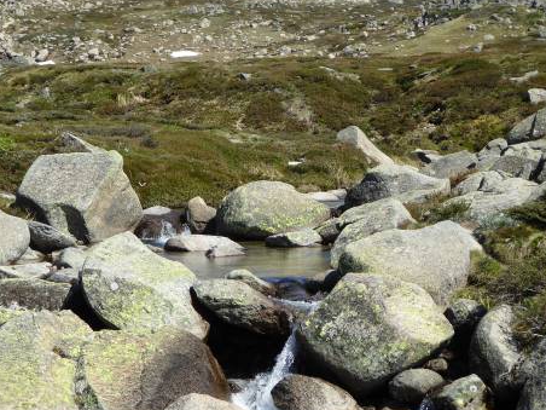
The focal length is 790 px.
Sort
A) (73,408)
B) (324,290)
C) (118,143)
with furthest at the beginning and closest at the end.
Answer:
(118,143) → (324,290) → (73,408)

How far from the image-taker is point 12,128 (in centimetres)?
4219

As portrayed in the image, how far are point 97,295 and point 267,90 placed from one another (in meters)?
49.4

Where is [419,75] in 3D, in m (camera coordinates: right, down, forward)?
(12.76, -11.31, 69.42)

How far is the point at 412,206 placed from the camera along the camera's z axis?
26360mm

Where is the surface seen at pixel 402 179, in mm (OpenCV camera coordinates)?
(4888, -985, 30385)

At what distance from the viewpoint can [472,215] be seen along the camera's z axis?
2195cm

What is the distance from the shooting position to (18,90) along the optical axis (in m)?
73.1

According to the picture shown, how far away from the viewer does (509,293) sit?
14601mm

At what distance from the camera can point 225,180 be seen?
37.3 m

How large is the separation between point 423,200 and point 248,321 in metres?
13.0

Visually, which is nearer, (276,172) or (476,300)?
(476,300)

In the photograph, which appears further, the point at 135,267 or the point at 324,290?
the point at 324,290

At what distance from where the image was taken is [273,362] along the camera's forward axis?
50.2ft

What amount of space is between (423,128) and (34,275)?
136 ft

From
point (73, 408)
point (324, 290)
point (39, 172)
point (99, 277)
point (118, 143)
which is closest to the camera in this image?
point (73, 408)

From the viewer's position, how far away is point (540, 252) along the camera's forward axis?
17.0 metres

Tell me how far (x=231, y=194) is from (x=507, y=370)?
696 inches

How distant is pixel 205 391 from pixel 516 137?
34556 millimetres

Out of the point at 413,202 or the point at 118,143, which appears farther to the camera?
the point at 118,143

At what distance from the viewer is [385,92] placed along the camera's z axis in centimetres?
6596

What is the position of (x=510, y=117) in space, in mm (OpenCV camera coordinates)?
(15432, -5729, 52643)

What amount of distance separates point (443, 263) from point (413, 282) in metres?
0.90
